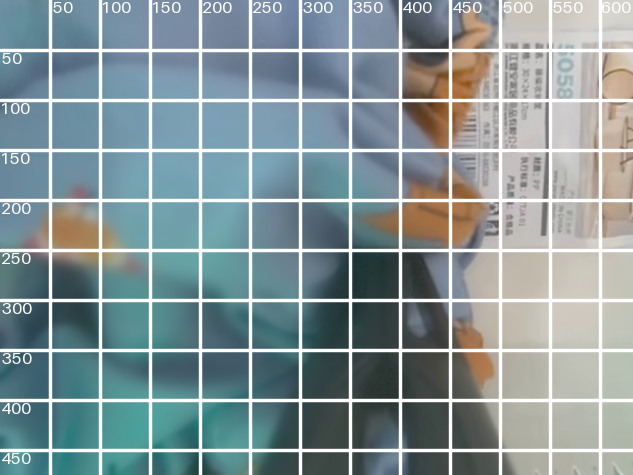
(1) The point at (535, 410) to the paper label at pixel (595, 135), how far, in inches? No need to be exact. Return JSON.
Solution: {"value_in": 3}
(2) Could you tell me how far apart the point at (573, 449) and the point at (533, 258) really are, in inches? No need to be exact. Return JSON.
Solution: {"value_in": 2}
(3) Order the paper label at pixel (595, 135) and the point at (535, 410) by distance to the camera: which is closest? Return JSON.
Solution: {"value": "paper label at pixel (595, 135)"}
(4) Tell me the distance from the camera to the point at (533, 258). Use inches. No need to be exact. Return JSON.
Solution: {"value_in": 6}
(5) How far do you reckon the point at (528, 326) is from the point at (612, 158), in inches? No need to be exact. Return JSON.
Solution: {"value_in": 2}
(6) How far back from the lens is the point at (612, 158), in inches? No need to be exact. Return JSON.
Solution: {"value_in": 6}
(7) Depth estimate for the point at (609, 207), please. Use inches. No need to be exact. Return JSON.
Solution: {"value_in": 6}
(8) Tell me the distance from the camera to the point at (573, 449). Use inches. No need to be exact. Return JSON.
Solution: {"value_in": 6}
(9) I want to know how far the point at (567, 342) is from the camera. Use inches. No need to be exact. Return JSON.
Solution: {"value_in": 6}
